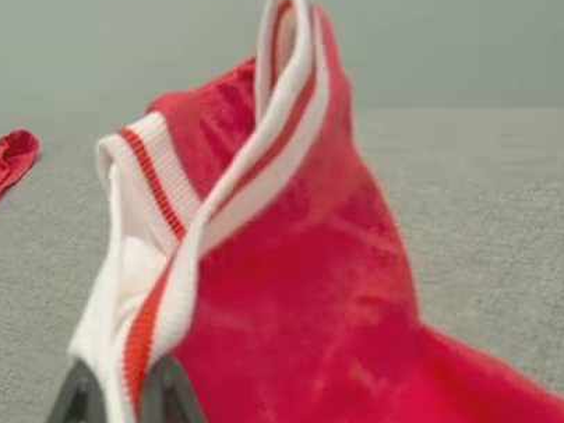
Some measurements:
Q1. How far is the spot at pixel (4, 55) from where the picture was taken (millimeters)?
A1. about 937mm

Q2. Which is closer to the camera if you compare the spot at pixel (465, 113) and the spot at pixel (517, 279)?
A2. the spot at pixel (517, 279)

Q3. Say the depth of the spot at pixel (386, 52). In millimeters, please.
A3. about 723mm

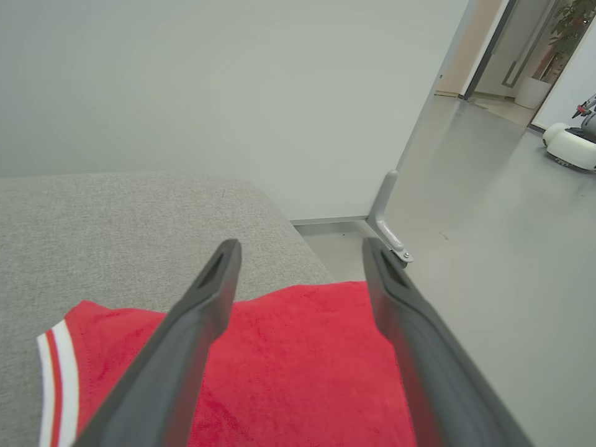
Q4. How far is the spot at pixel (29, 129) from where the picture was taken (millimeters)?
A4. about 504mm

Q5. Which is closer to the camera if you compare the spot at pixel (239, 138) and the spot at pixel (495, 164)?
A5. the spot at pixel (239, 138)

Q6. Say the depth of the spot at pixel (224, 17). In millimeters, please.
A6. about 532mm

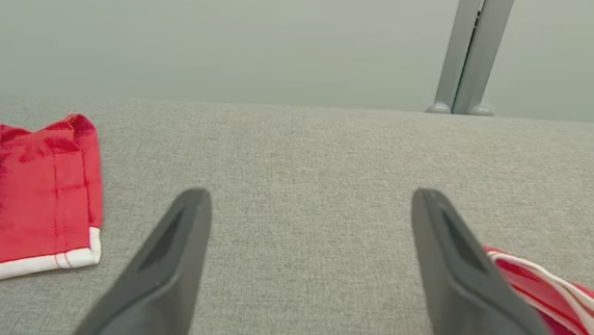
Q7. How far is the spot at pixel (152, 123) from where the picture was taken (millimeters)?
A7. about 406mm

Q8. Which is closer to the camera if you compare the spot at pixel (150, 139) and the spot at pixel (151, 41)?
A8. the spot at pixel (150, 139)

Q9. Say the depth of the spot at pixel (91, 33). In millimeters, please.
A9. about 692mm

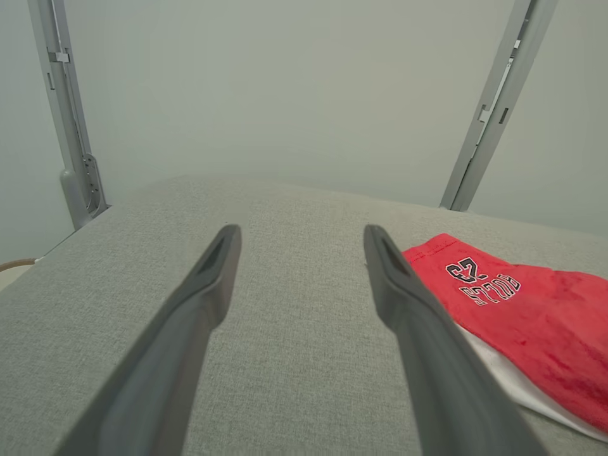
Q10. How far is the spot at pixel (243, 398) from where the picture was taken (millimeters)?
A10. about 213mm

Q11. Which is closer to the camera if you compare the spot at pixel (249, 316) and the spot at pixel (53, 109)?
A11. the spot at pixel (249, 316)

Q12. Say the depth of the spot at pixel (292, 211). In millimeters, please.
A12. about 424mm

